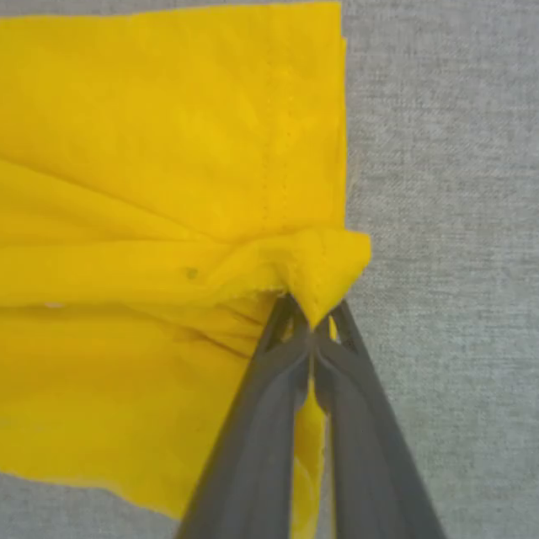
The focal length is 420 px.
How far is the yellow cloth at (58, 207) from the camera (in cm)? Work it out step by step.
Actual size: about 11.6 cm
Endpoints: (53, 17), (66, 483)
Size in the image = sqrt((66 - 53)^2 + (483 - 17)^2) = 466 px
Distance = focal length * actual size / size in the image = 420 * 11.6 / 466 = 10.5 cm
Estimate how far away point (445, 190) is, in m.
0.106
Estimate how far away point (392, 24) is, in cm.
10.6
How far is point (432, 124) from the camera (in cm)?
10.6
